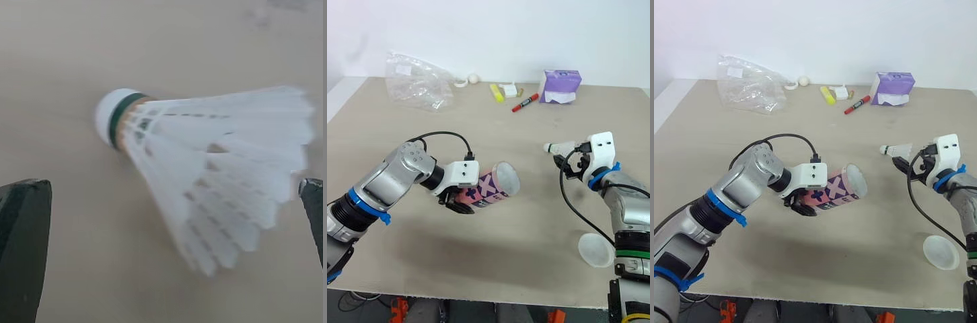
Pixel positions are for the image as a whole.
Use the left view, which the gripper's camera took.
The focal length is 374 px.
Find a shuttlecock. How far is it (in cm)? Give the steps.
Position in the image: (215, 164)
Edges: (204, 97), (206, 274)
Apparent size = sqrt((206 - 204)^2 + (274 - 97)^2) = 177 px
True size: about 6.9 cm
Depth = focal length * true size / apparent size = 374 * 6.9 / 177 = 14.6 cm
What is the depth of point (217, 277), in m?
0.131
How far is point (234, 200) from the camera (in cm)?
13.1
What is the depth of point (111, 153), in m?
0.174
